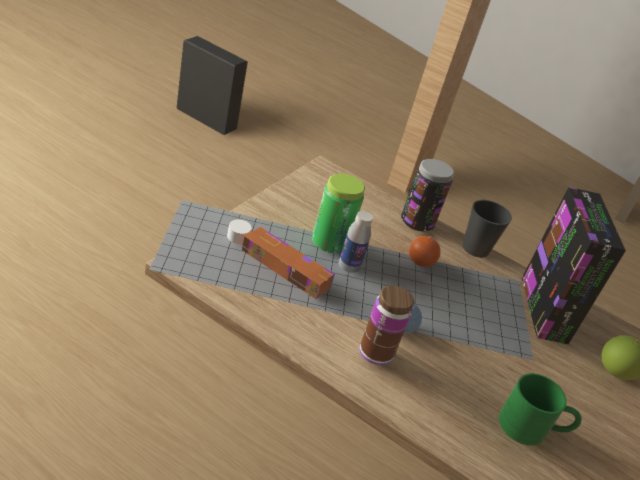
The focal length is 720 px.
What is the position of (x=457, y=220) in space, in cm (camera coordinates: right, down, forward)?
(52.6, -7.5, 275.8)

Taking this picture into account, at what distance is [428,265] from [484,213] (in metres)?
0.193

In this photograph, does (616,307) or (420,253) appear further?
(616,307)

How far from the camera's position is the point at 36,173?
242.6 cm

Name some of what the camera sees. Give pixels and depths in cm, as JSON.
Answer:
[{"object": "box", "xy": [571, 265], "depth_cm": 124.9}]

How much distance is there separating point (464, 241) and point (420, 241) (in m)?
0.145

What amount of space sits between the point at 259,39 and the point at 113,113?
112.4cm

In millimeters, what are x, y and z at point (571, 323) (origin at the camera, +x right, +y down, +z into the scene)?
(455, 151, 1304)

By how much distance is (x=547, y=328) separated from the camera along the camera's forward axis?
1.315 meters

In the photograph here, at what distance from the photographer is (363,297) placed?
4.316ft

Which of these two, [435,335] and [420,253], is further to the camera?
[420,253]

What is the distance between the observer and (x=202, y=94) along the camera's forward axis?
284.1 centimetres

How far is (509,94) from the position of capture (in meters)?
3.669

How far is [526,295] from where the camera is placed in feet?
4.666

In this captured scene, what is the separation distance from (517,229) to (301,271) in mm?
1720

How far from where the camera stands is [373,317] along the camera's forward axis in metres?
1.145

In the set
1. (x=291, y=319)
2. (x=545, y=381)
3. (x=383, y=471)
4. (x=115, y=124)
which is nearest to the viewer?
(x=545, y=381)

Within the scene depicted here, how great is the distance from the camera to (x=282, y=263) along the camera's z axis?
1.295 meters
